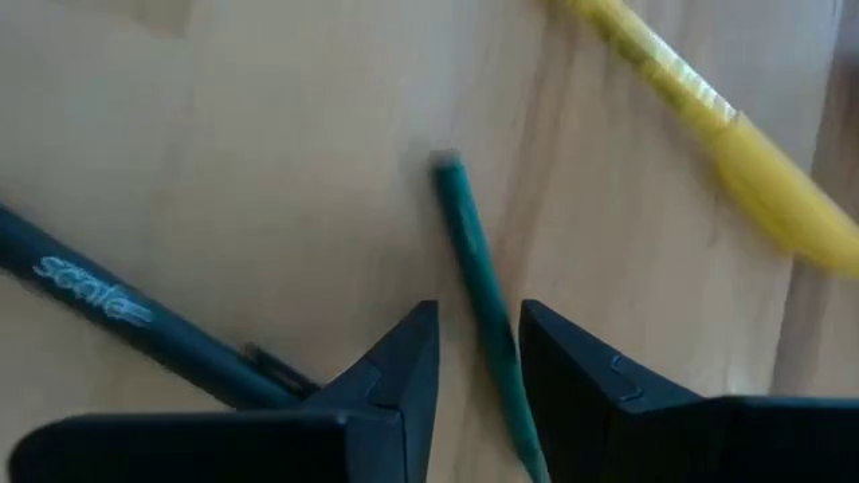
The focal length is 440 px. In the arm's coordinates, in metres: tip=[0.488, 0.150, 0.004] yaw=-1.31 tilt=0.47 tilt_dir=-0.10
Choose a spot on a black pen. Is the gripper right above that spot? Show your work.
Black pen: pixel (121, 315)
Spot straight below the gripper: (478, 316)
Gap right in the picture ~ -0.077 m
Gap up in the picture ~ 0.002 m
Picture right, in the arm's axes = (cos(yaw), sin(yaw)) = (cos(-1.31), sin(-1.31)) = (0.258, -0.966)
Picture up, in the arm's axes = (-sin(yaw), cos(yaw)) = (0.966, 0.258)
Move = gap right * picture right + gap up * picture up = -0.077 * (0.258, -0.966) + 0.002 * (0.966, 0.258) = (-0.018, 0.075) m
Target = tip + move = (0.488, 0.150) + (-0.018, 0.075) = (0.470, 0.225) m
Distance to move = sqrt((-0.018)**2 + 0.075**2) = 0.077 m
Lined up (within 0.02 m)? 0.077 >= 0.02, so no
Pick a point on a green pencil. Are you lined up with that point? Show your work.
Green pencil: pixel (473, 274)
Spot straight below the gripper: (478, 316)
Gap right in the picture ~ -0.002 m
Gap up in the picture ~ 0.011 m
Picture right, in the arm's axes = (cos(yaw), sin(yaw)) = (cos(-1.31), sin(-1.31)) = (0.258, -0.966)
Picture up, in the arm's axes = (-sin(yaw), cos(yaw)) = (0.966, 0.258)
Move = gap right * picture right + gap up * picture up = -0.002 * (0.258, -0.966) + 0.011 * (0.966, 0.258) = (0.010, 0.005) m
Target = tip + move = (0.488, 0.150) + (0.010, 0.005) = (0.498, 0.155) m
Distance to move = sqrt(0.010**2 + 0.005**2) = 0.011 m
Lined up (within 0.02 m)? 0.011 < 0.02, so yes
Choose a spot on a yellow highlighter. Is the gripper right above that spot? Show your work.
Yellow highlighter: pixel (726, 114)
Spot straight below the gripper: (478, 316)
Gap right in the picture ~ 0.068 m
Gap up in the picture ~ 0.054 m
Picture right, in the arm's axes = (cos(yaw), sin(yaw)) = (cos(-1.31), sin(-1.31)) = (0.258, -0.966)
Picture up, in the arm's axes = (-sin(yaw), cos(yaw)) = (0.966, 0.258)
Move = gap right * picture right + gap up * picture up = 0.068 * (0.258, -0.966) + 0.054 * (0.966, 0.258) = (0.070, -0.052) m
Target = tip + move = (0.488, 0.150) + (0.070, -0.052) = (0.558, 0.098) m
Distance to move = sqrt(0.070**2 + (-0.052)**2) = 0.087 m
Lined up (within 0.02 m)? 0.087 >= 0.02, so no
